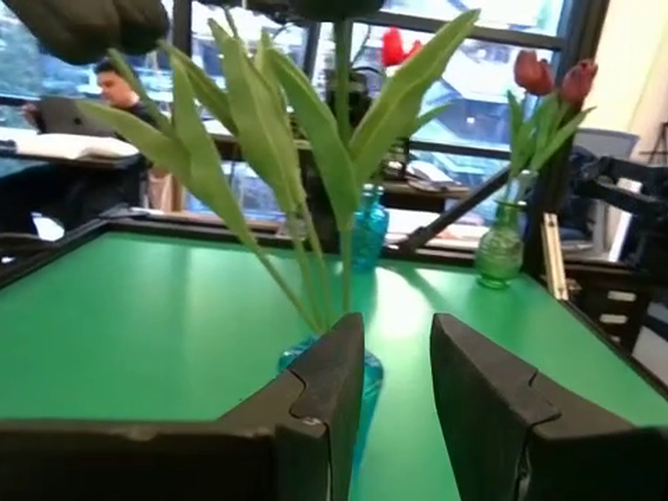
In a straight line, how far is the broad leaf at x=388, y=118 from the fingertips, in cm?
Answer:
12.5 cm.
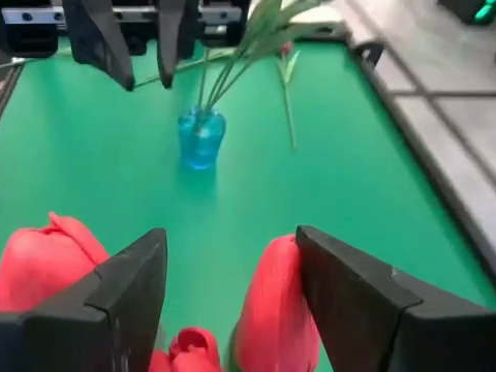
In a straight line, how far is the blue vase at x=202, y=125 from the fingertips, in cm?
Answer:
38.4 cm.
